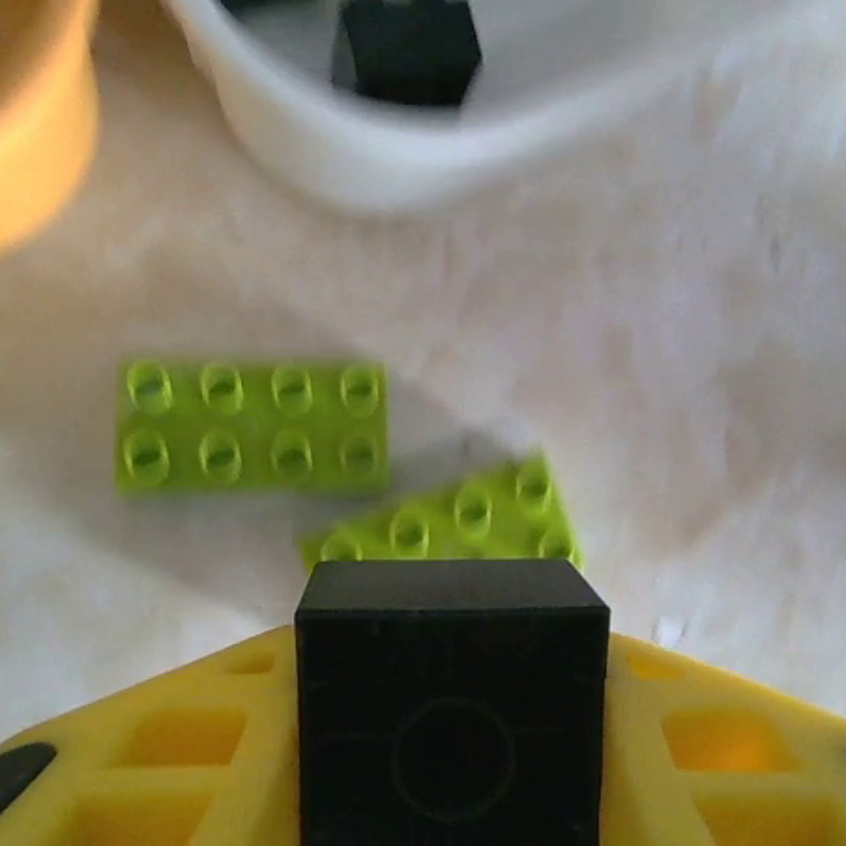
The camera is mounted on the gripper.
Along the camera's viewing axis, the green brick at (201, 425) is 170 mm out.
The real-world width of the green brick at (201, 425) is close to 29 mm.
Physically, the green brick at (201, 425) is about 62 mm in length.
